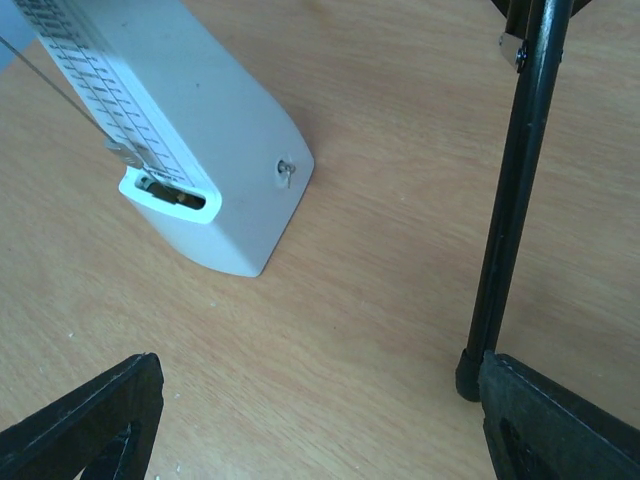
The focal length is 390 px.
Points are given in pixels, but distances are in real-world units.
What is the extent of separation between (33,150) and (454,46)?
1.354 ft

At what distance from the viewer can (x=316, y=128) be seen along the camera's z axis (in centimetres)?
31.4

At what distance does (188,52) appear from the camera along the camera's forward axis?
0.19 meters

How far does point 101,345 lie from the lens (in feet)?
0.91

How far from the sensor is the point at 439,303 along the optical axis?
23.1 centimetres

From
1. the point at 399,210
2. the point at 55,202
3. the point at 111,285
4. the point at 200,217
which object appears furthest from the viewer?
the point at 55,202

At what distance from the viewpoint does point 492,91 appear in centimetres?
28.8

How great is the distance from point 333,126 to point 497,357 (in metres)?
0.25

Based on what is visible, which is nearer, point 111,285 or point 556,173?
point 556,173

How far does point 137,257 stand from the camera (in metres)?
0.30

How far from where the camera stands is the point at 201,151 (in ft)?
0.66

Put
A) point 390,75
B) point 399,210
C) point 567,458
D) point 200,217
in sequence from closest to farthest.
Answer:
point 567,458 < point 200,217 < point 399,210 < point 390,75

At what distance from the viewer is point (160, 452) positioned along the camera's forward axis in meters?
0.23

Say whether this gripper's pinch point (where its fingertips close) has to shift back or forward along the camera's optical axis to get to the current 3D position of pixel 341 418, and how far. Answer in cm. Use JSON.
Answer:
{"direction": "forward", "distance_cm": 12.2}

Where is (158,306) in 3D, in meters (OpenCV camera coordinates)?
(-0.113, 0.049, 0.278)

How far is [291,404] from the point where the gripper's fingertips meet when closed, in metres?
0.15

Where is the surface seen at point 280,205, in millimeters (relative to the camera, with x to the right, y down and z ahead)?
(-25, -21, 266)

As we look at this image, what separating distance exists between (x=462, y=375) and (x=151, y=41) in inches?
8.45

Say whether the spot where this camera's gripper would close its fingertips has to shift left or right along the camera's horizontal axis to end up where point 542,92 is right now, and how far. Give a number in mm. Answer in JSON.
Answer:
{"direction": "right", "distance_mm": 81}

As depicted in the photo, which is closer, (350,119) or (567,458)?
(567,458)

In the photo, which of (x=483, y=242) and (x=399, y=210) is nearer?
(x=483, y=242)

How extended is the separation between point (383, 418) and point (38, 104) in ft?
1.56

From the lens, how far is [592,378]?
0.20 meters

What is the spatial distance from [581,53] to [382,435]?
11.66 inches

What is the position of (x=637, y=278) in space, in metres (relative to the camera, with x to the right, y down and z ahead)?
(0.174, 0.022, 0.211)

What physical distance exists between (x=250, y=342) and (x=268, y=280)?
4.2 centimetres

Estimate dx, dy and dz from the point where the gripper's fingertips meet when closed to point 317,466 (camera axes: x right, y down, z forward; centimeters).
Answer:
(0.0, 8.9, 11.4)
